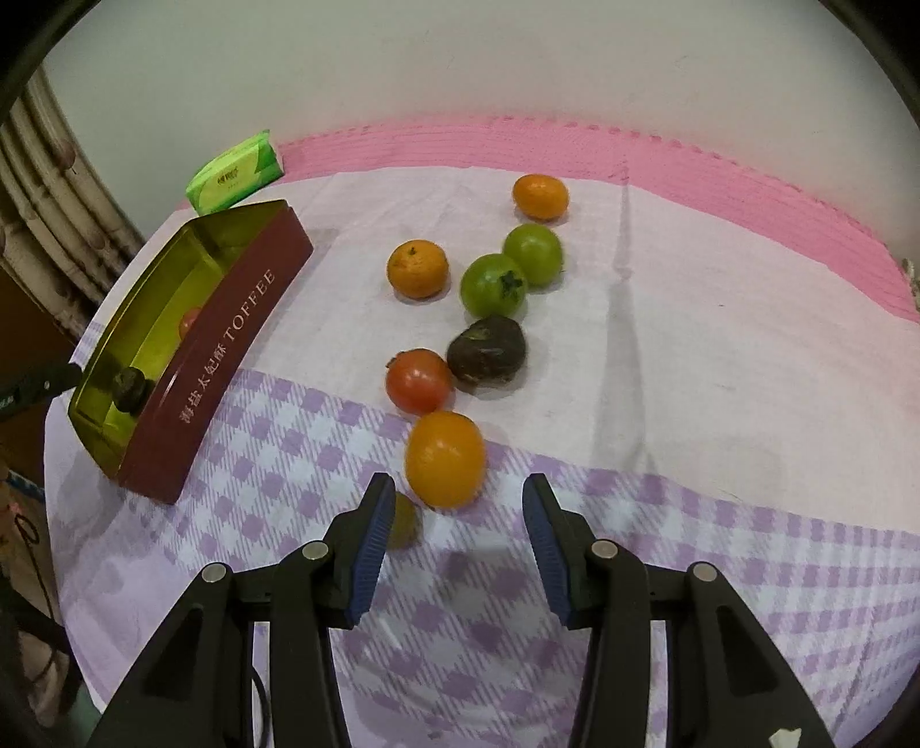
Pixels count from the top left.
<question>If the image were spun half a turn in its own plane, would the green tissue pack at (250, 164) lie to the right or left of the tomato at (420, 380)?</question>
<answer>Right.</answer>
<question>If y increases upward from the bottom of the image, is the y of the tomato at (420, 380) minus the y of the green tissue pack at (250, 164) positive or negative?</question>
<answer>Negative.</answer>
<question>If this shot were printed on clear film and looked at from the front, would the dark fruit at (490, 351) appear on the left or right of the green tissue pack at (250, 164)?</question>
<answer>Right.</answer>
